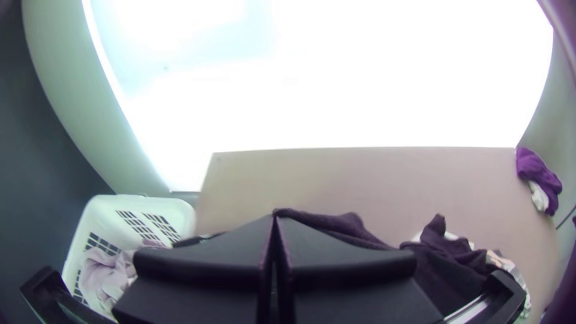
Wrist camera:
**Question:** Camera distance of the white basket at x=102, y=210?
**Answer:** 0.431 m.

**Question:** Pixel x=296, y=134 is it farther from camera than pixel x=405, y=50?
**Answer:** Yes.

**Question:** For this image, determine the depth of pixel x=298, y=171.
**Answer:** 0.419 m.

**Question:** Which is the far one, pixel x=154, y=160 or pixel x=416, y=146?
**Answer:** Pixel x=154, y=160.

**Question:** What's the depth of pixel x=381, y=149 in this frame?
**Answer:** 0.435 m.

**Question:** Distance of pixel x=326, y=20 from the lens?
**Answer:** 0.382 m.

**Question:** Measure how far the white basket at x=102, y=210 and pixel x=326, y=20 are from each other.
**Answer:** 0.771 m.

